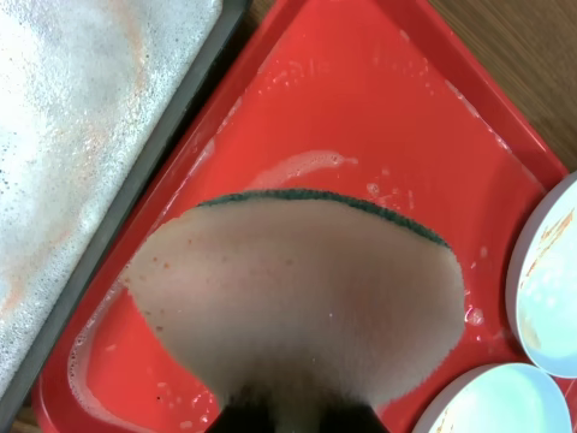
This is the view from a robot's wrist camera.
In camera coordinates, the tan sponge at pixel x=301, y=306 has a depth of 7.3 centimeters.
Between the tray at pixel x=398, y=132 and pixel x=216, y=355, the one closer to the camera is pixel x=216, y=355.
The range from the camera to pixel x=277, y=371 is 7.2 centimeters.
